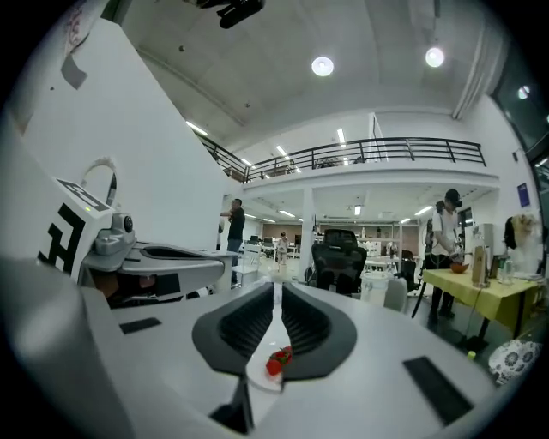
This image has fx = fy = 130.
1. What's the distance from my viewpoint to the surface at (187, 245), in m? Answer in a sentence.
The camera is 1.52 m from the surface at (187, 245).
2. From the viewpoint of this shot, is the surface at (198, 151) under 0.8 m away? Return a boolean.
false
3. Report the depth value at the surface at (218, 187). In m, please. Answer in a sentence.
The surface at (218, 187) sits about 2.08 m away.
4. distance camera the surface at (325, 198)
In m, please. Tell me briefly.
About 3.88 m from the camera.
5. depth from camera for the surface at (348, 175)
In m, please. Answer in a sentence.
I'd estimate 2.75 m.
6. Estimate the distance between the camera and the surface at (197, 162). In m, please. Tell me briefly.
Around 1.68 m.
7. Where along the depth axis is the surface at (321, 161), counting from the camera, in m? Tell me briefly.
3.57 m or so.
